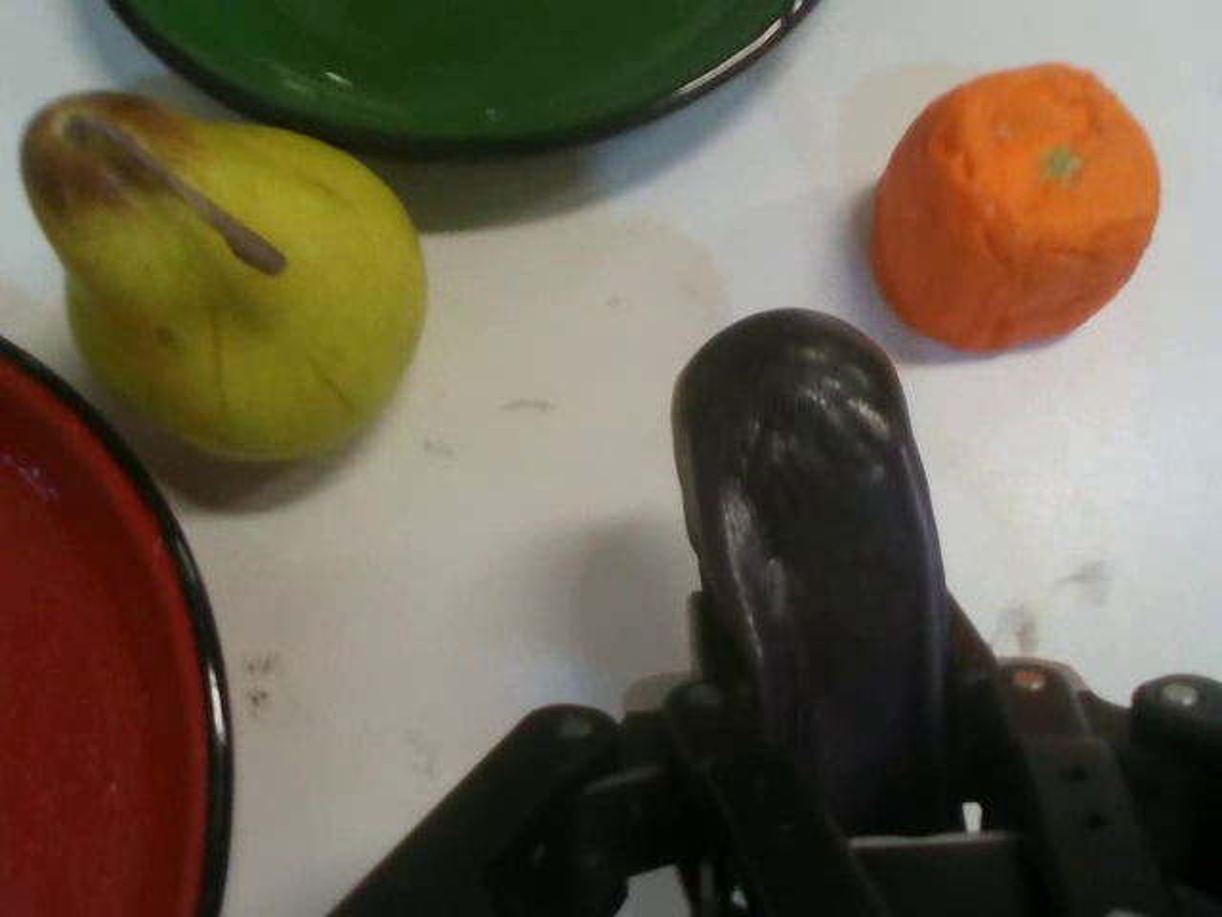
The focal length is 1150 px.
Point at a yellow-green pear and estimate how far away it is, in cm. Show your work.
Pixel: (237, 285)
Edges: (50, 244), (421, 334)
Size in the image = √((421 − 50)² + (334 − 244)²) = 382 px
True size ≈ 7.6 cm
Depth = focal length × true size ÷ size in the image = 1150 × 7.6 ÷ 382 = 22.9 cm
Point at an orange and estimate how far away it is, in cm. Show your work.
Pixel: (1018, 207)
Edges: (918, 116), (1107, 305)
Size in the image = √((1107 − 918)² + (305 − 116)²) = 267 px
True size ≈ 6.2 cm
Depth = focal length × true size ÷ size in the image = 1150 × 6.2 ÷ 267 = 26.7 cm
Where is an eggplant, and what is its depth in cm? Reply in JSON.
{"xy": [820, 553], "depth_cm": 15.9}
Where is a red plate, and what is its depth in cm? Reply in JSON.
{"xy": [94, 669], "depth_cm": 26.6}
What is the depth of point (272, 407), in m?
0.239
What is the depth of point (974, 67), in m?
0.312
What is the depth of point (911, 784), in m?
0.153
